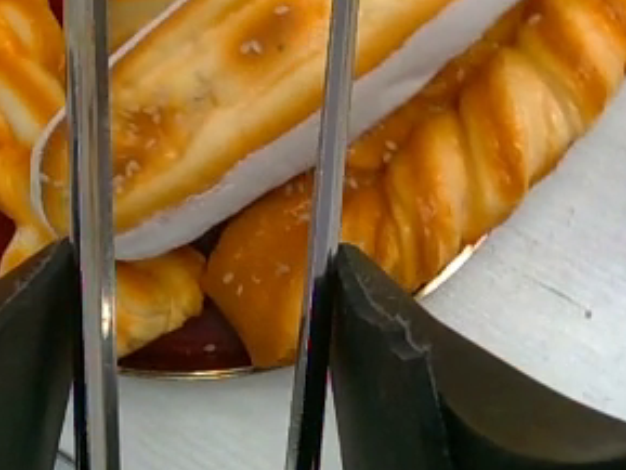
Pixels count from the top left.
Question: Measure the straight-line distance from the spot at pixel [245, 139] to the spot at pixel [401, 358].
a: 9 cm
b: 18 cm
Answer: b

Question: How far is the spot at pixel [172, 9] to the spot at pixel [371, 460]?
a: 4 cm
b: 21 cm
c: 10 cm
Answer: b

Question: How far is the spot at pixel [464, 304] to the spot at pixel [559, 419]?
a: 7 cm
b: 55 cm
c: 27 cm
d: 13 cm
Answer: c

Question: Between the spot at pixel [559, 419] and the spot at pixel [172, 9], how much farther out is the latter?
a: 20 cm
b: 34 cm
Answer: a

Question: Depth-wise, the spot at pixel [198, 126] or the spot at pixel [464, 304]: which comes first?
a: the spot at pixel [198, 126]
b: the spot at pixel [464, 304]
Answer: a

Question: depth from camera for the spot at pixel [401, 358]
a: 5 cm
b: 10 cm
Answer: b

